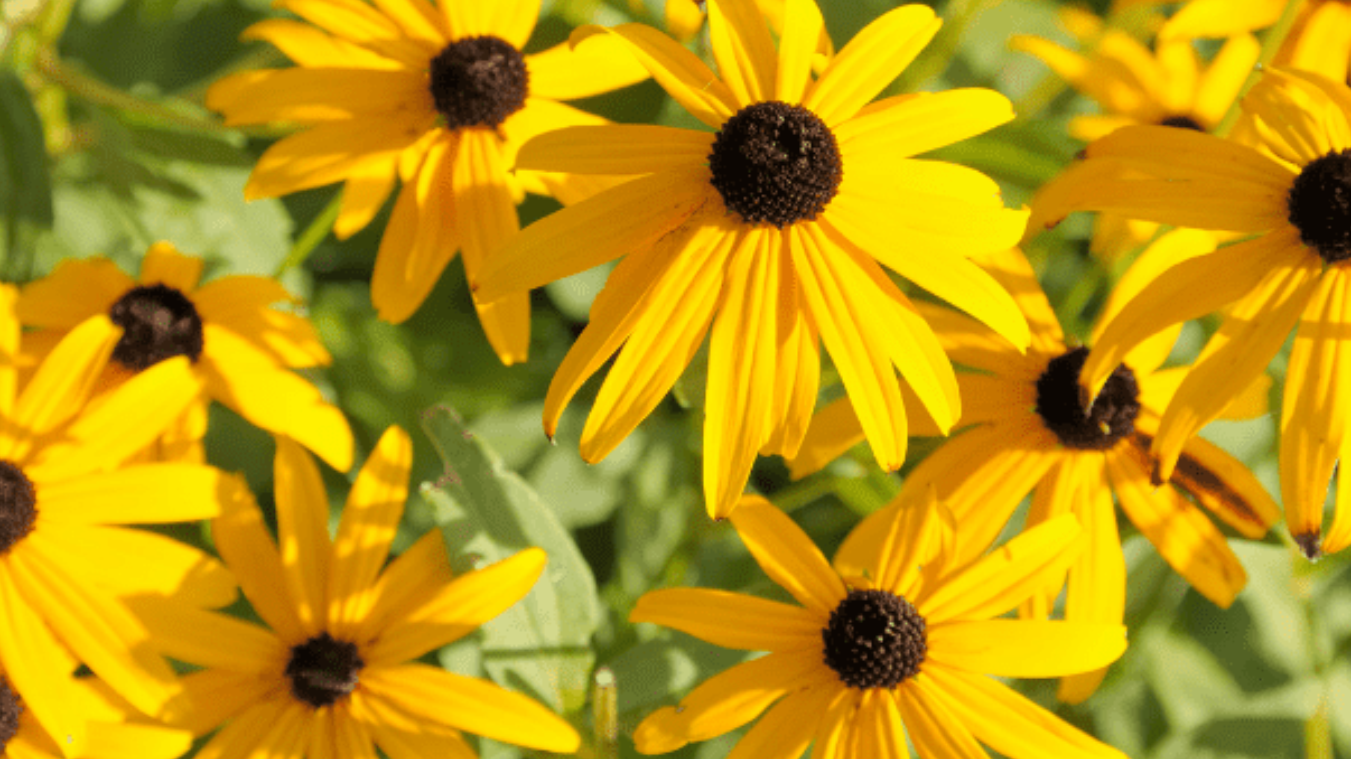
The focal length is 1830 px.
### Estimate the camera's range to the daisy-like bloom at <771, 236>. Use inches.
Roughly 9.1 in from the viewpoint.

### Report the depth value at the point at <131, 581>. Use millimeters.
About 244 mm.

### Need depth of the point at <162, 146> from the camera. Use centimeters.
30.8 cm from the camera.

